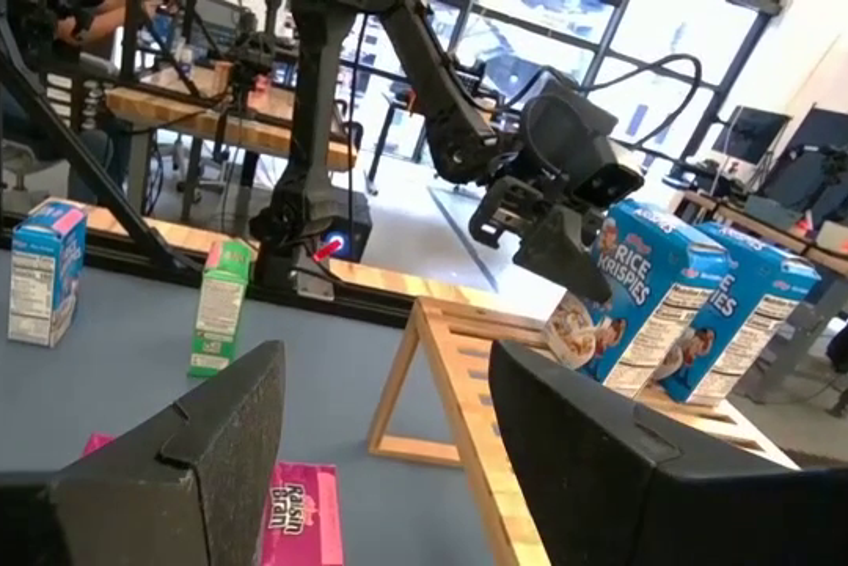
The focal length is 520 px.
To center the gripper on the green box seen at (226, 266), go left or right?
left
Estimate the left/right move needed to align the gripper with the pink box seen at (300, 543). Give it in cm.
3.4 cm left
I'd like the distance from the camera to the green box seen at (226, 266). Give it in cm.
48.1 cm
How much lateral travel brings the tool tip in line with the blue cereal box seen at (49, 236) (cm)?
27.5 cm left
tell me up or down in the wrist image to point at the pink box seen at (300, 543)
down
